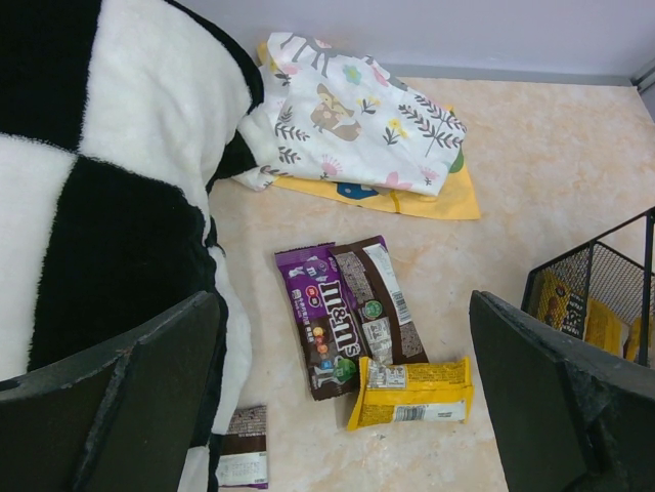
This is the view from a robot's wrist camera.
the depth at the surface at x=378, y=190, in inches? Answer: I'd say 19.4 inches.
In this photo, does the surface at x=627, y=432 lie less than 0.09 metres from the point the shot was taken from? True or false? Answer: true
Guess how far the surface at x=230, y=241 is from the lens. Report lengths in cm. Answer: 42.5 centimetres.
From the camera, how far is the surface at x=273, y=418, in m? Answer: I'd estimate 0.377 metres.
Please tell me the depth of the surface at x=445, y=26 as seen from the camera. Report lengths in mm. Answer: The depth is 571 millimetres.
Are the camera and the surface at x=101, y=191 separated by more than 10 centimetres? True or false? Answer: true
